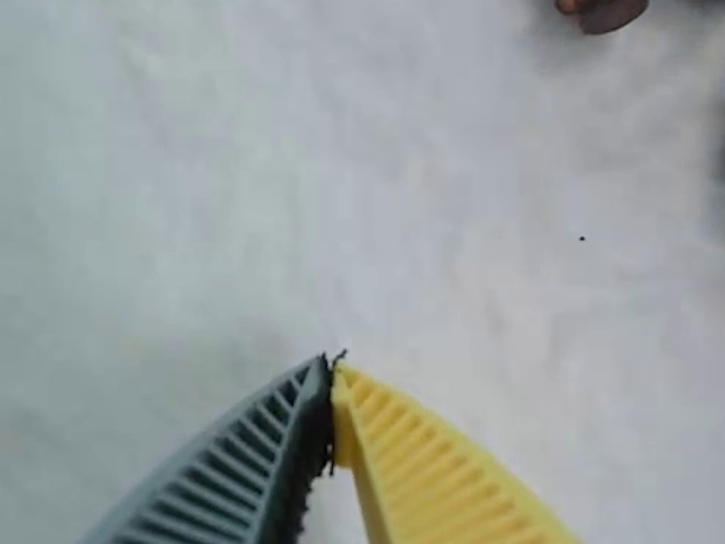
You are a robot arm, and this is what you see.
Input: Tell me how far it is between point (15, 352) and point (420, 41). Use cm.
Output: 11.2 centimetres
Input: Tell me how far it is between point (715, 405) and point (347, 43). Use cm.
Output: 11.1 centimetres
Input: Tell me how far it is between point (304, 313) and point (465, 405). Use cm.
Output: 3.9 centimetres
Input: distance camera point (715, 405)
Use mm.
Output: The depth is 135 millimetres.
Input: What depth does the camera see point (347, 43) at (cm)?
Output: Its depth is about 15.1 centimetres.
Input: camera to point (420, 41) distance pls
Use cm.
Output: Roughly 15.0 centimetres.
